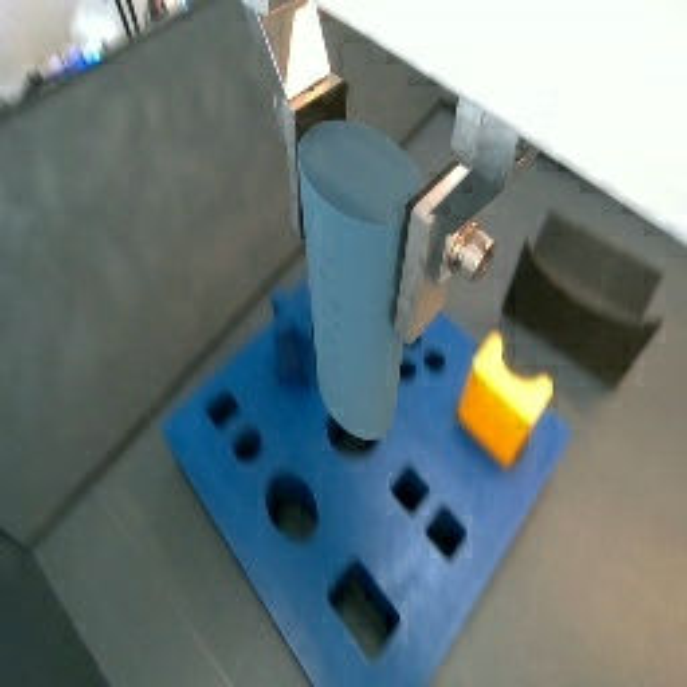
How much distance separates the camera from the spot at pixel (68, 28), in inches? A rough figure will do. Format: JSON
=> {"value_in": 29}
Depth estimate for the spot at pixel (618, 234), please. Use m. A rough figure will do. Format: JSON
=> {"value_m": 0.50}
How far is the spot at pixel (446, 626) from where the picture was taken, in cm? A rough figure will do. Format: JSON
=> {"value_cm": 26}
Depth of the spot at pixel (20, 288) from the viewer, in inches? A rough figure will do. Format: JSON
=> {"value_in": 13}
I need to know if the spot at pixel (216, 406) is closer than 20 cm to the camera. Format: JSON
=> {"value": false}
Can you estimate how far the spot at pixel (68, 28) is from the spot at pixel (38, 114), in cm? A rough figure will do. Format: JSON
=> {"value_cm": 53}
